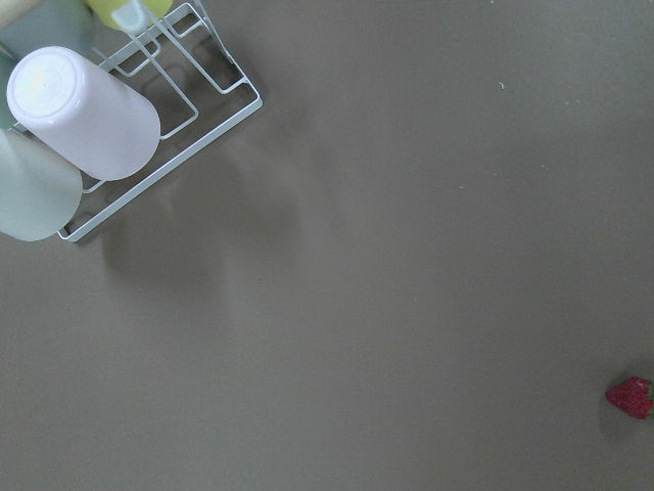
For the surface at x=141, y=40 versus the surface at x=56, y=95, closer to the camera is the surface at x=56, y=95.
In the depth comparison of the surface at x=40, y=270 and the surface at x=89, y=140, the closer one is the surface at x=89, y=140.
From where the picture was taken, the surface at x=225, y=255 is about 43.3 cm away.
Seen from the camera, the surface at x=21, y=94 lies at a depth of 29.3 cm.
Looking through the camera, the surface at x=278, y=212 is about 43.6 cm away.
The surface at x=56, y=95 and the surface at x=89, y=140 sit about 3.5 cm from each other.
